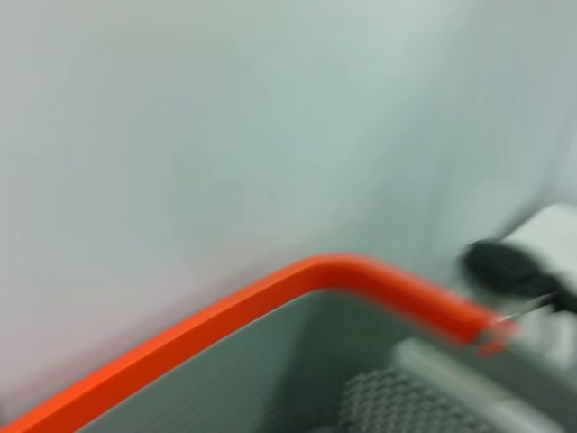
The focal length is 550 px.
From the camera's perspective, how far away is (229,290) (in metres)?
0.378

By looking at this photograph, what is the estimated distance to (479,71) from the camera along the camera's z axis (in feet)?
1.764

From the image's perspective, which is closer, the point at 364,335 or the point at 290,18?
the point at 290,18

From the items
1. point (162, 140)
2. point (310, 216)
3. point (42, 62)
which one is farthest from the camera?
point (310, 216)

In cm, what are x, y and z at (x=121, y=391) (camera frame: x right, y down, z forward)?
(-8.5, 9.1, 29.3)

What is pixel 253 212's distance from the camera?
357 mm

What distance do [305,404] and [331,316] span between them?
0.281ft

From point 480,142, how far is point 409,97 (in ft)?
0.668

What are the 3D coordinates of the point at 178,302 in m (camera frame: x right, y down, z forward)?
(-0.066, 0.052, 0.347)

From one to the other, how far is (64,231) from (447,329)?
0.229 metres

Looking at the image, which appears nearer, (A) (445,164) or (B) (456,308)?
(B) (456,308)

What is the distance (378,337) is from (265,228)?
0.106 m

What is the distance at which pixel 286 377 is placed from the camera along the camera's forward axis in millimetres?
407

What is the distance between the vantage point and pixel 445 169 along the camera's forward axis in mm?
570

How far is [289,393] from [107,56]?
0.277 m

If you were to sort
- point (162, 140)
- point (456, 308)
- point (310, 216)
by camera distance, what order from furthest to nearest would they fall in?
point (310, 216)
point (456, 308)
point (162, 140)

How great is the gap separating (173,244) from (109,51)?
0.391 feet

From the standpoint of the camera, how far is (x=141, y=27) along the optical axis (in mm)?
254

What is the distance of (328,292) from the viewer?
38.0 cm

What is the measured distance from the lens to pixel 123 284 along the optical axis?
313 millimetres

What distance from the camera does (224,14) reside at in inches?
11.04

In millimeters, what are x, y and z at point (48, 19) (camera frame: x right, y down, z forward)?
(-95, -82, 226)
